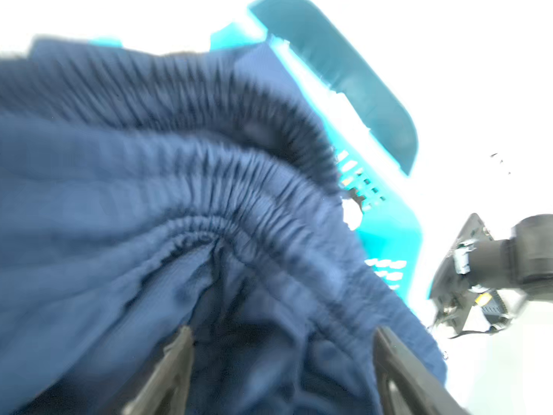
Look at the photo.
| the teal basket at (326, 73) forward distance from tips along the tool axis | 12.3 inches |
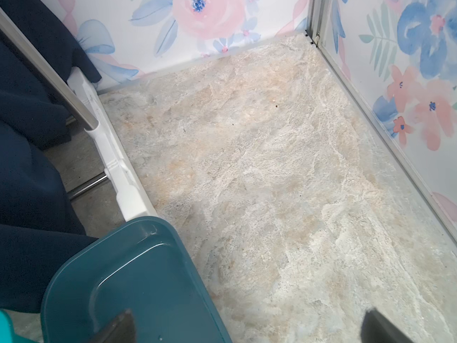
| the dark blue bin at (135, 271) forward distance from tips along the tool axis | 7.3 inches |
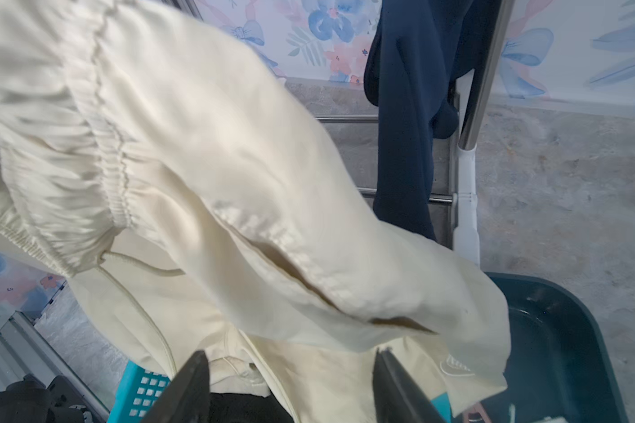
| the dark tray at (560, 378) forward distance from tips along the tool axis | 6.1 inches |
